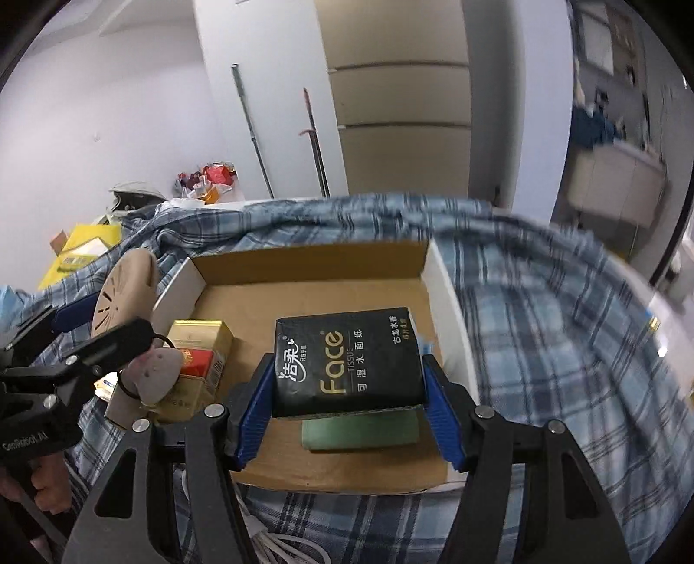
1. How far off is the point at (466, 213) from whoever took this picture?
28.3 centimetres
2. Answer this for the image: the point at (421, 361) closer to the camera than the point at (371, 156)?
yes
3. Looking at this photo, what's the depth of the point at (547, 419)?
12.9 centimetres
